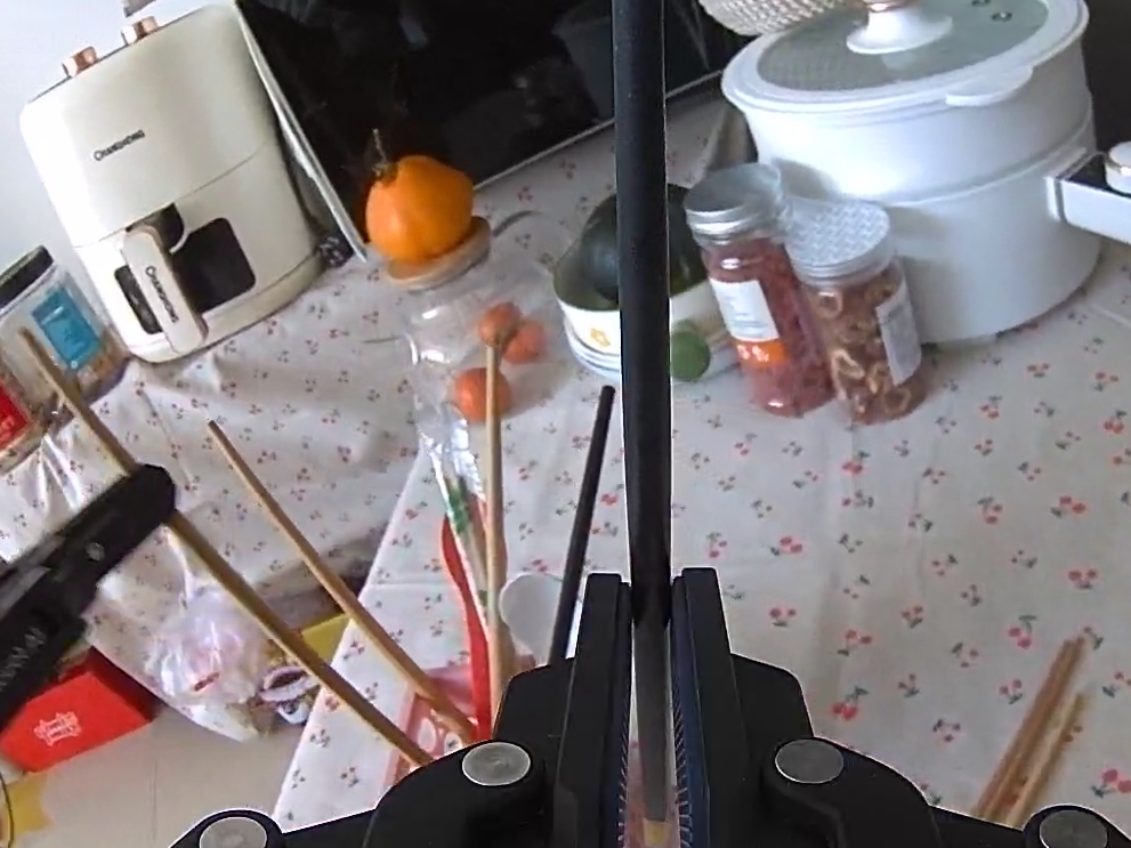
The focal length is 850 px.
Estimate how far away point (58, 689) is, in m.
0.840
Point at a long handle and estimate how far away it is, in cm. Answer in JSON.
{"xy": [180, 527], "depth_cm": 22.7}
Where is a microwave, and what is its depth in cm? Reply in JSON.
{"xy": [441, 17], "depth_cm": 62.6}
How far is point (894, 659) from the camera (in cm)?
36.6
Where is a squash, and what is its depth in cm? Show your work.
Position in the image: (421, 213)
Endpoints: (412, 262), (427, 157)
Size in the image = sqrt((427 - 412)^2 + (262 - 157)^2) = 106 px
Real size: about 7.5 cm
Distance from the camera = focal length * real size / size in the image = 850 * 7.5 / 106 = 60.1 cm
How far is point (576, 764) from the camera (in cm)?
8.1
